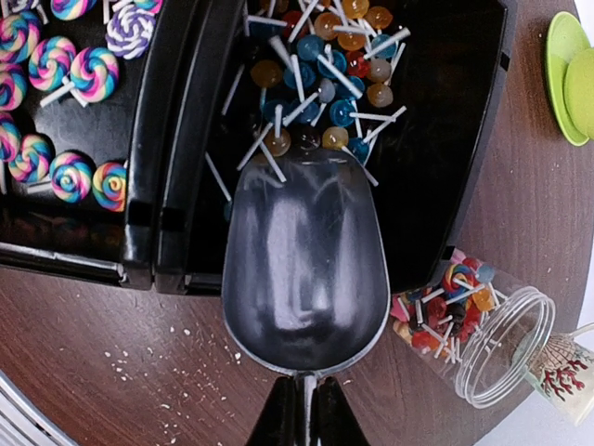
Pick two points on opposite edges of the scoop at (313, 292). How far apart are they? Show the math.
True size: about 5.7 cm
Edges: (223, 302), (388, 285)
Size in pixels = sqrt((388 - 223)^2 + (302 - 285)^2) = 166 px
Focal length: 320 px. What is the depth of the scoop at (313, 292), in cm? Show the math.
Distance = focal length * true size / size in pixels = 320 * 5.7 / 166 = 11.0 cm
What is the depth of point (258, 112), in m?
0.15
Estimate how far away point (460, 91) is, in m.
0.12
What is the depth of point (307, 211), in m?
0.12
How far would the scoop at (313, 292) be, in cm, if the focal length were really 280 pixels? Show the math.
Distance = focal length * true size / size in pixels = 280 * 5.7 / 166 = 9.6 cm
